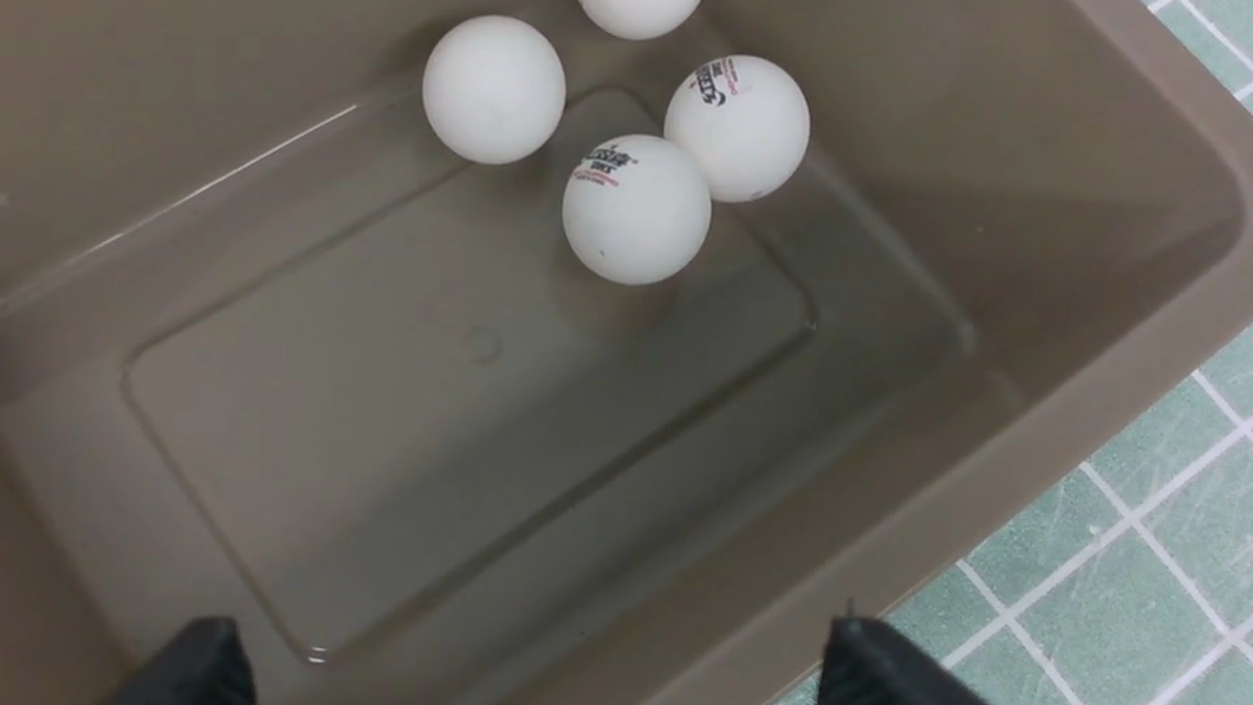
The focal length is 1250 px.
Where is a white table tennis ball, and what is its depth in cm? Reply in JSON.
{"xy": [496, 78], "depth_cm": 33.4}
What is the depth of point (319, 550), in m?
0.32
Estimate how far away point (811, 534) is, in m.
0.27
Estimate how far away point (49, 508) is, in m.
0.32
